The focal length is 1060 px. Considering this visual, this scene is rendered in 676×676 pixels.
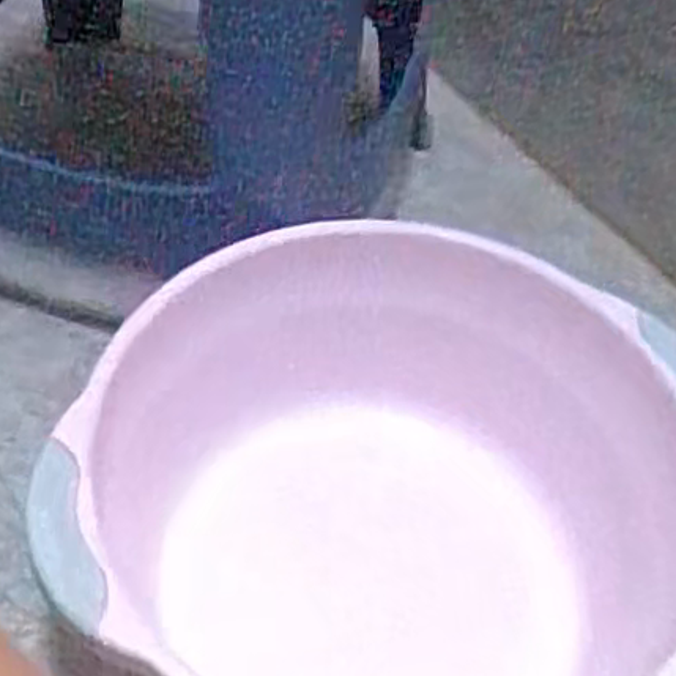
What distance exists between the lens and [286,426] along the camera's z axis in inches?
22.92

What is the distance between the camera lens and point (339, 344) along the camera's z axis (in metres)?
0.57

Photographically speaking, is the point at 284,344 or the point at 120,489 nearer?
the point at 120,489

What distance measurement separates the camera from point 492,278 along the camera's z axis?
1.756ft

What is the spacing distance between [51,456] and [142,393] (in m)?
0.09

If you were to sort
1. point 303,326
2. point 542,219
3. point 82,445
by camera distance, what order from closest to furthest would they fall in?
point 82,445 < point 303,326 < point 542,219

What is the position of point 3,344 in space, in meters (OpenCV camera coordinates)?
(-0.199, 0.004, 0.636)

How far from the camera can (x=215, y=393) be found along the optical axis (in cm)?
56.9

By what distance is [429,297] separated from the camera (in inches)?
21.54

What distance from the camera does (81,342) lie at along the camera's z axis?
623mm

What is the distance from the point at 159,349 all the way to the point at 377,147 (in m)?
0.35

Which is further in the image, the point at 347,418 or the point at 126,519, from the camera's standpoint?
the point at 347,418

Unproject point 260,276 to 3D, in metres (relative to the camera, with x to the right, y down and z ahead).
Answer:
(-0.039, -0.031, 0.539)

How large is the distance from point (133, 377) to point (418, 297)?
0.497 ft

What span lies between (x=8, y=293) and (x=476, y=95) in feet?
1.13

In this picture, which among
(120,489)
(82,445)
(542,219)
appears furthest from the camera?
(542,219)

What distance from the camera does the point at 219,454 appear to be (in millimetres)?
579

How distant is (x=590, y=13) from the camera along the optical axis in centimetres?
65.4

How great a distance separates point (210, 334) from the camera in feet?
1.81

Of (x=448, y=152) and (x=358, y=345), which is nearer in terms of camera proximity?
(x=358, y=345)

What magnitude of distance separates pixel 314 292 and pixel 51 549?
206mm

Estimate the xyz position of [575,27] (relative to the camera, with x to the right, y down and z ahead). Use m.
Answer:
(0.149, -0.195, 0.667)

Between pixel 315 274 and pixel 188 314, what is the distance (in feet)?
0.22
